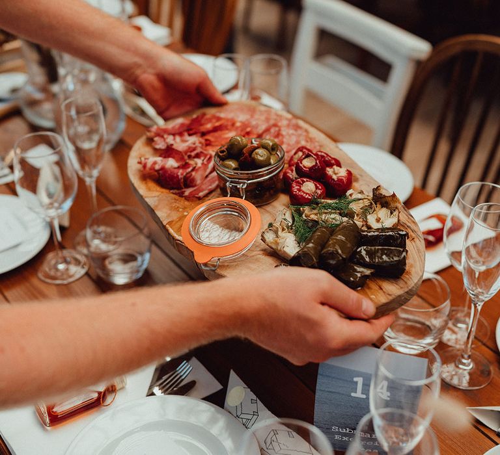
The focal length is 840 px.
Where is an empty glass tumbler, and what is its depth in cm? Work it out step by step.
Pixel: (422, 316)
Opposite edges: (400, 351), (444, 280)
Apparent size = sqrt((444 - 400)^2 + (351 - 280)^2) = 84 px
Physical size ≈ 10.1 cm
Depth = focal length * physical size / apparent size = 840 * 10.1 / 84 = 101.0 cm
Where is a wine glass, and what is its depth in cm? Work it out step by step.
Pixel: (454, 252)
Opposite edges: (457, 346), (469, 183)
Apparent size = sqrt((469 - 457)^2 + (346 - 183)^2) = 163 px
Physical size ≈ 20.2 cm
Depth = focal length * physical size / apparent size = 840 * 20.2 / 163 = 104.1 cm
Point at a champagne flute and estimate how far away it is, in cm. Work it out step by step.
Pixel: (84, 146)
Opposite edges: (83, 97), (86, 253)
Apparent size = sqrt((86 - 83)^2 + (253 - 97)^2) = 156 px
Physical size ≈ 21.1 cm
Depth = focal length * physical size / apparent size = 840 * 21.1 / 156 = 113.6 cm
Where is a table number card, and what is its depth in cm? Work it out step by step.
Pixel: (352, 392)
Opposite edges: (317, 426), (391, 353)
Apparent size = sqrt((391 - 317)^2 + (426 - 353)^2) = 104 px
Physical size ≈ 11.2 cm
Depth = focal length * physical size / apparent size = 840 * 11.2 / 104 = 90.5 cm
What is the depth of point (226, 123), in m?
1.199
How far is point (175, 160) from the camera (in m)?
1.120
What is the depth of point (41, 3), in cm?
120.6
